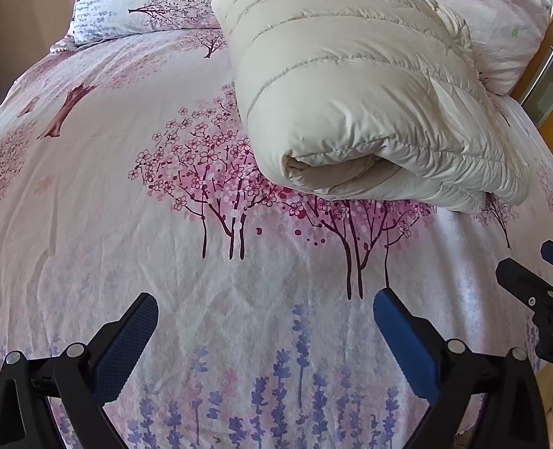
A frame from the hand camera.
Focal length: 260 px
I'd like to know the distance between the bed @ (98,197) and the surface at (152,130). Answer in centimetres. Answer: 7.4
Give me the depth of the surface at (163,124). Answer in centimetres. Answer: 19.5
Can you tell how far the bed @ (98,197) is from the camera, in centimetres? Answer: 15.4
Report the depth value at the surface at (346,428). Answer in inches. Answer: 4.3
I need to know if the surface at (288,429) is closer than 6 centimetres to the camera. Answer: no
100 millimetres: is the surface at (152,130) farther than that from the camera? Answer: yes
